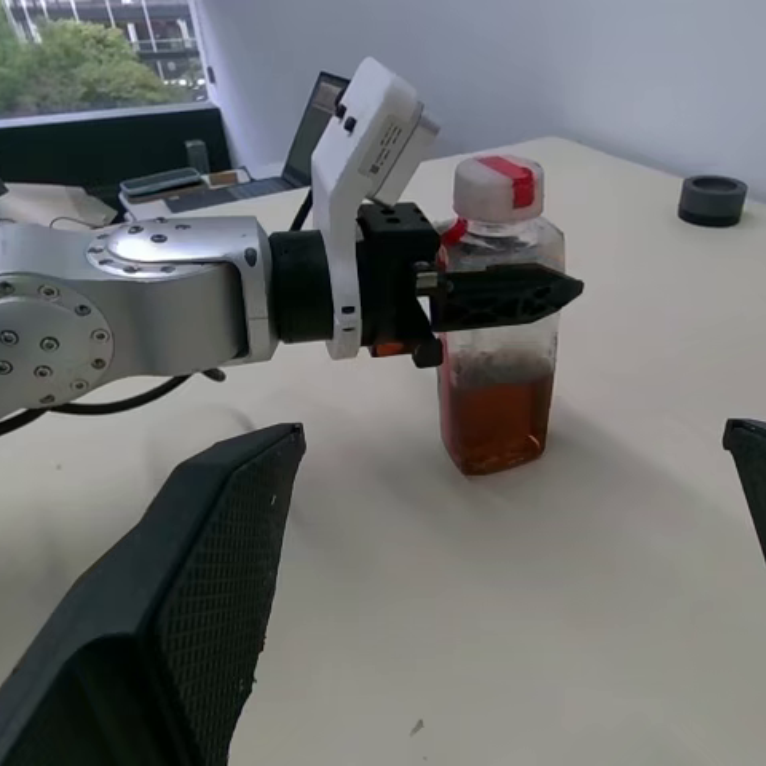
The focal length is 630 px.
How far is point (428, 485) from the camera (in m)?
0.33
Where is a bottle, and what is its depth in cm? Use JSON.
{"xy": [495, 374], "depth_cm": 29.9}
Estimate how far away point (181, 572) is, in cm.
6.2
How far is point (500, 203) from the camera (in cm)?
26.2
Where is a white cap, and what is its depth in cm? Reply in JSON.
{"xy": [498, 187], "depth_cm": 25.9}
